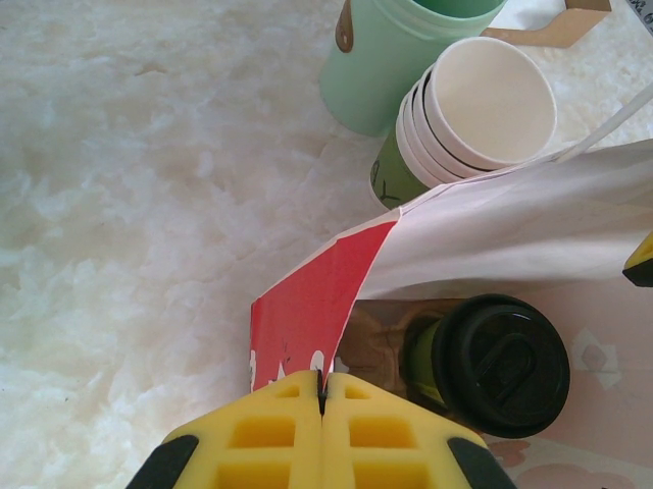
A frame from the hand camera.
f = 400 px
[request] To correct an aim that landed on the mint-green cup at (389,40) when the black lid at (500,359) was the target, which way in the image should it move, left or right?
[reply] right
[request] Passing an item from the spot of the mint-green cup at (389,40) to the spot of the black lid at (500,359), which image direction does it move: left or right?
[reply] right
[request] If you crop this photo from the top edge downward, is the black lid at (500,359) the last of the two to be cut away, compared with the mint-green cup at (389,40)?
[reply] yes
